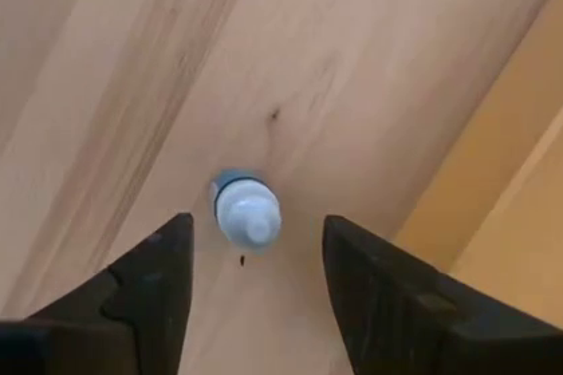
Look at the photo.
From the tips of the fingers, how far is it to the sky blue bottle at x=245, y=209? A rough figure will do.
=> 1 centimetre
